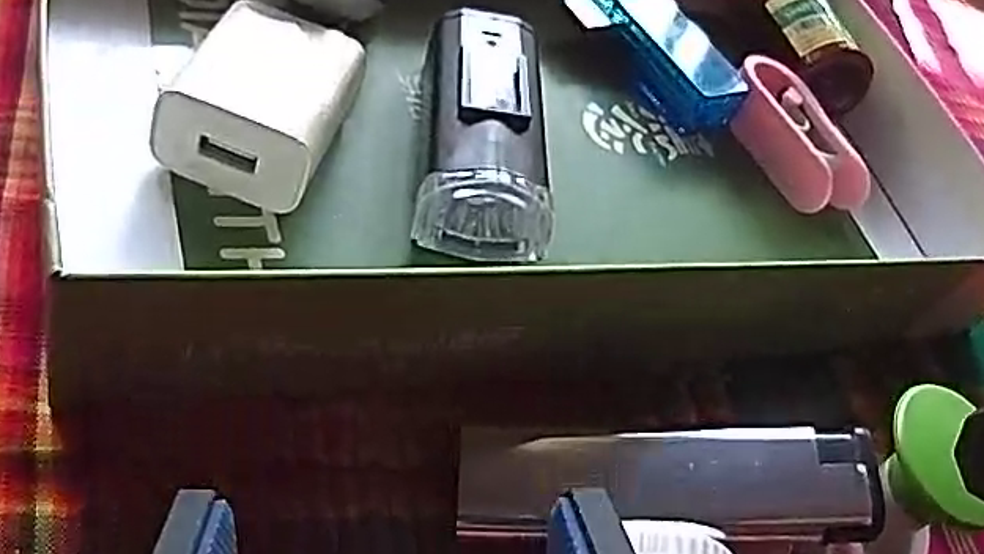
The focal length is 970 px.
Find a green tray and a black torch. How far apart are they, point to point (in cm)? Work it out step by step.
Green tray: at (529, 301), depth ≈ 16.3 cm
Black torch: at (485, 132), depth ≈ 19.7 cm
Difference in the image plane ≈ 3.4 cm
Depth difference = 19.7 - 16.3 = 3.4 cm
Total distance = √(difference in the image plane² + depth difference²) = √(3.4² + 3.4²) = 4.8 cm
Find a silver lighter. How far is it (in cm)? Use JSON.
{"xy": [663, 482], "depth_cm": 15.8}
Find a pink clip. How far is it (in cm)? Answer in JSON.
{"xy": [805, 128], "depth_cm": 25.6}
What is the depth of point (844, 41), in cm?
26.0
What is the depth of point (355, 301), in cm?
15.0
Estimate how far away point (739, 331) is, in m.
0.20
